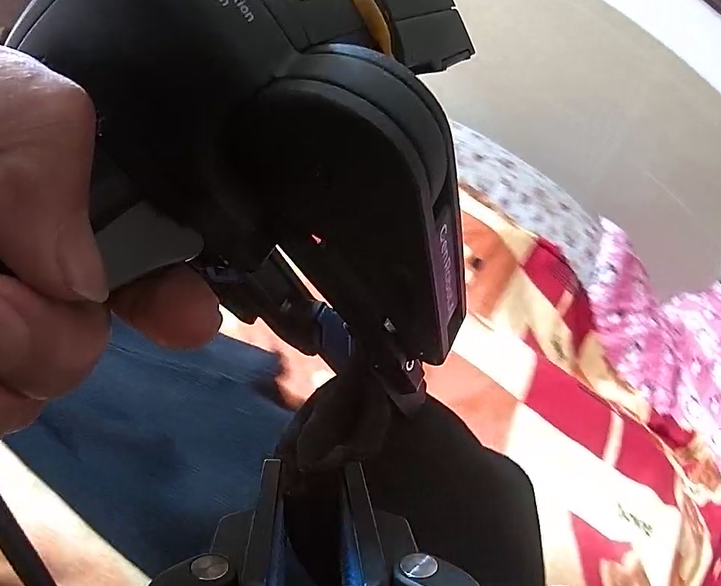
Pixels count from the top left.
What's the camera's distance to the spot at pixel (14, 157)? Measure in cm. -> 5.9 centimetres.
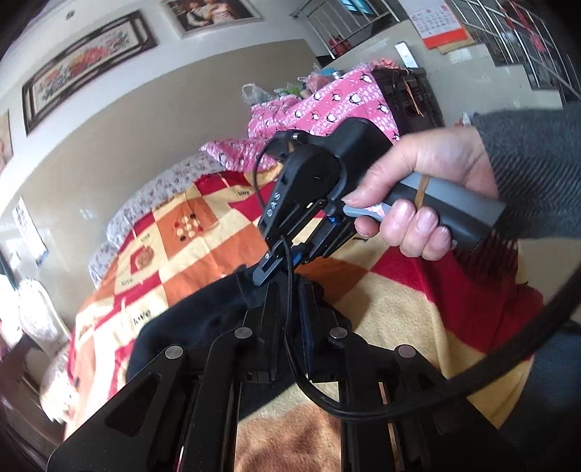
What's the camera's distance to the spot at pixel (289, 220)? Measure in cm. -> 16.1 centimetres.
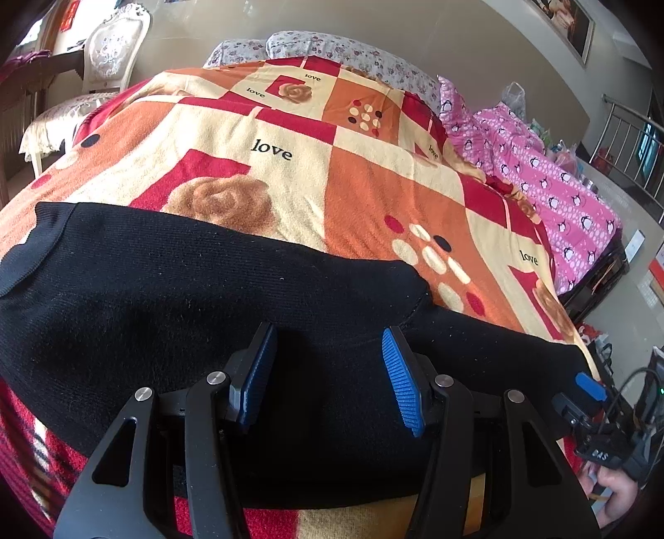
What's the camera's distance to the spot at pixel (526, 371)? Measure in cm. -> 15.2 centimetres.
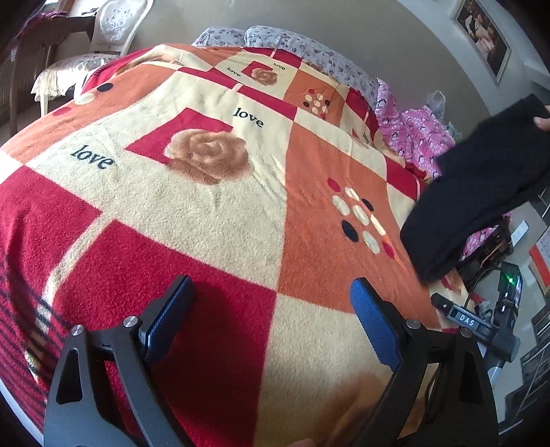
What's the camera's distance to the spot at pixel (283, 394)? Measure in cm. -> 9.2 centimetres.
